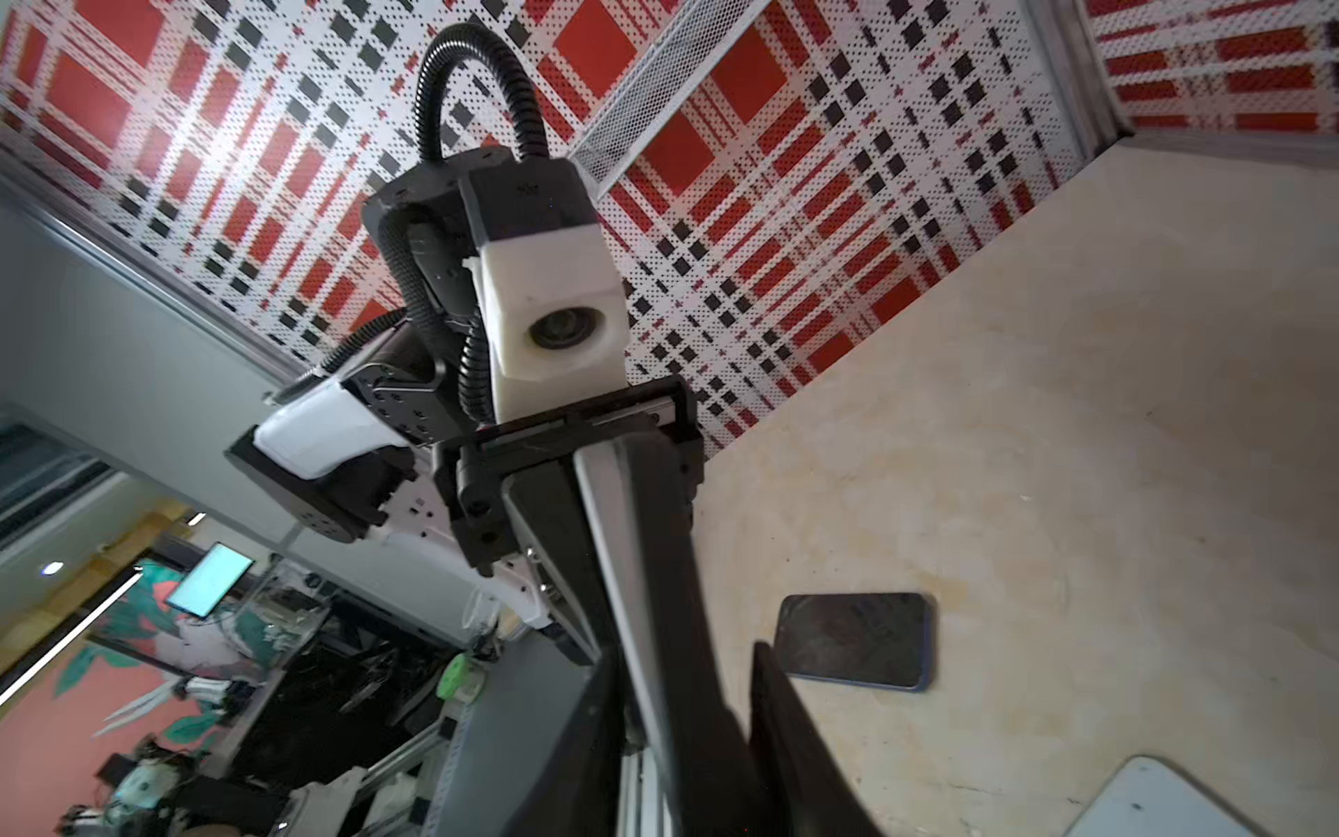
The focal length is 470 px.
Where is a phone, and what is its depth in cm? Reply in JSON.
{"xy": [848, 637], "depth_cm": 40.5}
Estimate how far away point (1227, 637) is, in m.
0.26
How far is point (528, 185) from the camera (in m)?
0.12
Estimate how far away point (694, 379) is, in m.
0.76
